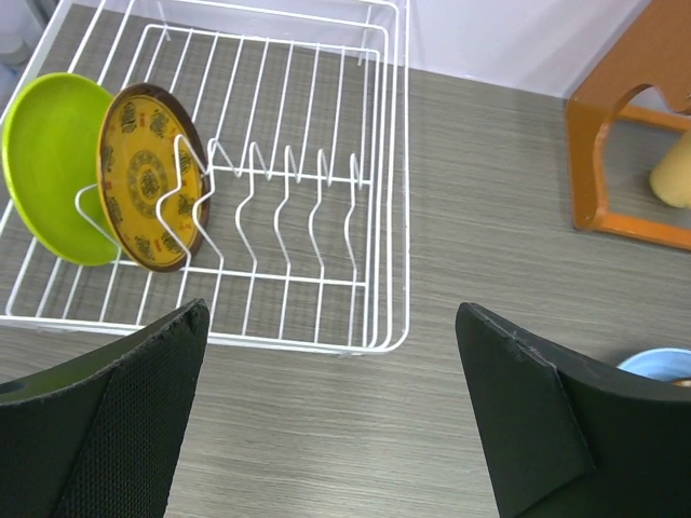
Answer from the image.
**Which lateral side of the lime green plate at [49, 162], as seen in the photo, are the fingertips on?**
right

**gripper right or left of the amber-yellow plate at [151, 178]?**
right

